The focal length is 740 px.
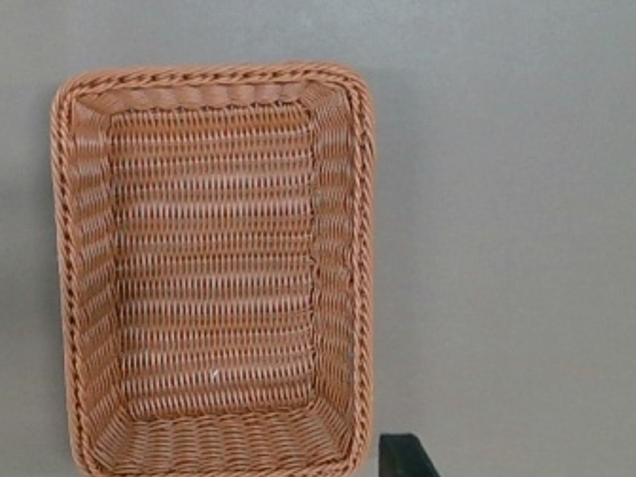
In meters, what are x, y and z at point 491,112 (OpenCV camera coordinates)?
(0.143, -0.106, 0.633)

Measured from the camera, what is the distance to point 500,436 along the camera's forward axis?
2.310ft

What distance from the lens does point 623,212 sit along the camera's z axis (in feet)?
2.196

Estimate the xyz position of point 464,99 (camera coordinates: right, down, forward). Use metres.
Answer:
(0.121, -0.117, 0.628)

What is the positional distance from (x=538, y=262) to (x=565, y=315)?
0.181 ft

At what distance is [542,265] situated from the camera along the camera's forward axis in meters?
0.671

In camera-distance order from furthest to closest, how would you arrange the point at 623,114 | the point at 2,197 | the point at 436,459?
the point at 436,459 → the point at 623,114 → the point at 2,197

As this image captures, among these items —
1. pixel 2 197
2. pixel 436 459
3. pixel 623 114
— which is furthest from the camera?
pixel 436 459

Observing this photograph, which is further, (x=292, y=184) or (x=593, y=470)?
(x=593, y=470)

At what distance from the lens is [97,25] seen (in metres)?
0.572

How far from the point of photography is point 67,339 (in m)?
0.578

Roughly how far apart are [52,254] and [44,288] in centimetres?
3.2

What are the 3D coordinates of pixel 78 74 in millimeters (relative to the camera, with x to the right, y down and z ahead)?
(-197, -135, 579)

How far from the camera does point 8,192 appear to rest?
0.592 metres

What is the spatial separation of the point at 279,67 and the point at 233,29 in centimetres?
6.5

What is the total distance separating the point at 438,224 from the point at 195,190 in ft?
0.687

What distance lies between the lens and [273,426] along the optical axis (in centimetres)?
66.4

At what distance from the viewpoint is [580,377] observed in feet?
2.299

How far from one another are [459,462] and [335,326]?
18.2cm

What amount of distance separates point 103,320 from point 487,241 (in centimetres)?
33.7

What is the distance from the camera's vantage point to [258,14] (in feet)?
1.928

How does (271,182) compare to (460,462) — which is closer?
(271,182)
